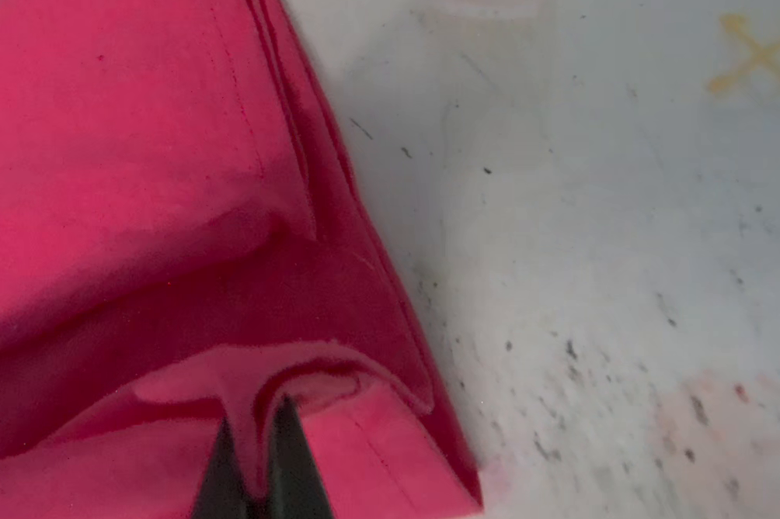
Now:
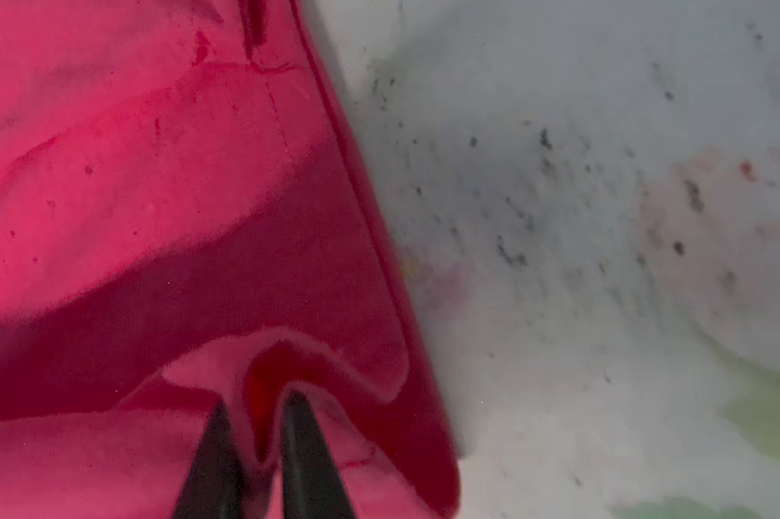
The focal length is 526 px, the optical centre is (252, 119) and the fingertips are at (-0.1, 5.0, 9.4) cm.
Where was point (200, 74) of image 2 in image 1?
[268, 245]
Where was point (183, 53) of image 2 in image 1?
[252, 225]
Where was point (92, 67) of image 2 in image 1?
[162, 231]
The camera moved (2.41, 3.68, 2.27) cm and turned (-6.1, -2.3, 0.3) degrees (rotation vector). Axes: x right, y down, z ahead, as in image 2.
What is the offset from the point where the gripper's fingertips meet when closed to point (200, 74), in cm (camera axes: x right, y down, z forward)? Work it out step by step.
Match in image 1: (268, 245)
Lens distortion: small, but non-square pixels can throw off triangulation
Estimated depth ≈ 14.6 cm
Right of the camera = (x − centre x) × depth ÷ focal length = (200 − 252) × 14.6 ÷ 526 = -1.4 cm
Down from the camera = (y − centre y) × depth ÷ focal length = (74 − 119) × 14.6 ÷ 526 = -1.2 cm
From the fingertips = (right, down, depth) − fingertips = (-1.4, -1.2, 14.6) − (-0.1, 5.0, 9.4) = (-1.3, -6.2, 5.2) cm
Between the fingers? no
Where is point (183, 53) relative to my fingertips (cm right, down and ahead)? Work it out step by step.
Match in image 1: (252, 225)
Lens distortion: small, but non-square pixels can throw off triangulation
Estimated depth ≈ 14.0 cm
Right of the camera = (x − centre x) × depth ÷ focal length = (183 − 252) × 14.0 ÷ 526 = -1.8 cm
Down from the camera = (y − centre y) × depth ÷ focal length = (53 − 119) × 14.0 ÷ 526 = -1.8 cm
From the fingertips = (right, down, depth) − fingertips = (-1.8, -1.8, 14.0) − (-0.1, 5.0, 9.4) = (-1.7, -6.8, 4.6) cm
Between the fingers? no
